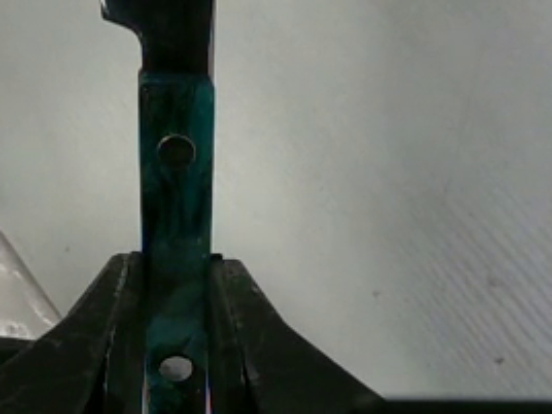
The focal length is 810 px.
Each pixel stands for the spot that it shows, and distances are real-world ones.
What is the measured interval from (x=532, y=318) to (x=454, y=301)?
0.86 inches

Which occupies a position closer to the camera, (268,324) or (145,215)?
(268,324)

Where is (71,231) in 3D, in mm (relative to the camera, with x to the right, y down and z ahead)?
(-88, 11, 344)

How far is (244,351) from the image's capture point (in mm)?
96

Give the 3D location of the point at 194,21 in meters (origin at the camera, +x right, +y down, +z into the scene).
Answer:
(-0.012, -0.028, 0.121)

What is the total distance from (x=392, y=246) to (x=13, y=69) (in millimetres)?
173

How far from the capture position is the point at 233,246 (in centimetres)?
28.5

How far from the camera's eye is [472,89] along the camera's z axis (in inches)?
8.10

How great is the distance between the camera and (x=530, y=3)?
18.8cm

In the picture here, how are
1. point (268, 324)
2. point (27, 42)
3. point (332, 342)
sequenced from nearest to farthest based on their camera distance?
point (268, 324), point (332, 342), point (27, 42)

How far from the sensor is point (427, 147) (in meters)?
0.221

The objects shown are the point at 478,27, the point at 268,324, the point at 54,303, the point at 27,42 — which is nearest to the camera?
the point at 268,324

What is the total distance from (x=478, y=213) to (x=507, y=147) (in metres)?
0.022

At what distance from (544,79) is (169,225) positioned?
0.104m

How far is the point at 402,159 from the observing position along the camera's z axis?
22.7 centimetres

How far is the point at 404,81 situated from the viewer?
216 mm

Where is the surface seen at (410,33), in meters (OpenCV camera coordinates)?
(0.034, -0.044, 0.209)

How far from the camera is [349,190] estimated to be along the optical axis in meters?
0.243

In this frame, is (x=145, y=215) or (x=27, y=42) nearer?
(x=145, y=215)

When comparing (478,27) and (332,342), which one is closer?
(478,27)

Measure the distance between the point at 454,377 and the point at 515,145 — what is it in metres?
0.081

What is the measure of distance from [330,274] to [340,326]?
0.064ft

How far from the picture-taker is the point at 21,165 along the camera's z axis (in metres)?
0.347
